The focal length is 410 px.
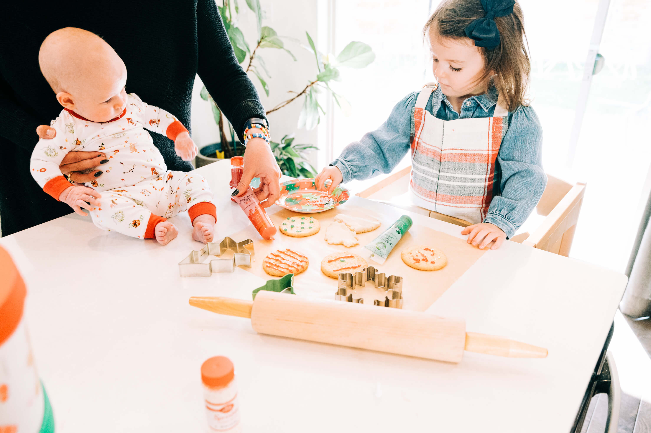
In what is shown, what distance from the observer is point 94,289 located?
72cm

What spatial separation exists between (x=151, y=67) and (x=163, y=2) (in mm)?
166

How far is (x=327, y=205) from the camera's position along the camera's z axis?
3.39 ft

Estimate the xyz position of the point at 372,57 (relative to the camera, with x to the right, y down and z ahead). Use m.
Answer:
(0.26, -0.88, 2.23)

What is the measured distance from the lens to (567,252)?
138 cm

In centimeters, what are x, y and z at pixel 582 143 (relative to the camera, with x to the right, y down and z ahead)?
(136, -39, 214)

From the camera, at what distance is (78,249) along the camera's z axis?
0.85m

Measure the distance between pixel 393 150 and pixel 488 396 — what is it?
3.10 feet

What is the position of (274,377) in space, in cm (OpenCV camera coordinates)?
(-7, 22, 55)

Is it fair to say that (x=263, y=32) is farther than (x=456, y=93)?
Yes

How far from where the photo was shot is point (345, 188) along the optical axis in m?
1.11

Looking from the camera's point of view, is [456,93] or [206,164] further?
[206,164]

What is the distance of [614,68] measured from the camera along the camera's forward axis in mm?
1939

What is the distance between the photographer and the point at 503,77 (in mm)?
1119

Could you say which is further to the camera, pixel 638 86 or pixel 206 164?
pixel 206 164

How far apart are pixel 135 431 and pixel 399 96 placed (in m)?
2.54

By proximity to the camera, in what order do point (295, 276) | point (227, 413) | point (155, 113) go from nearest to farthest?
1. point (227, 413)
2. point (295, 276)
3. point (155, 113)

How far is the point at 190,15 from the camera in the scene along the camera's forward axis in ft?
3.52

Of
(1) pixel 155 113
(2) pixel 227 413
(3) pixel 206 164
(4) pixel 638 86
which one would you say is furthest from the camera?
(3) pixel 206 164

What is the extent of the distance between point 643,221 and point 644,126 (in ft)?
1.71

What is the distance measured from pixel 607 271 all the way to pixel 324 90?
231 centimetres

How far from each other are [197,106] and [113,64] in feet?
6.39

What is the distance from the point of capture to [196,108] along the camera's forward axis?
8.77 ft
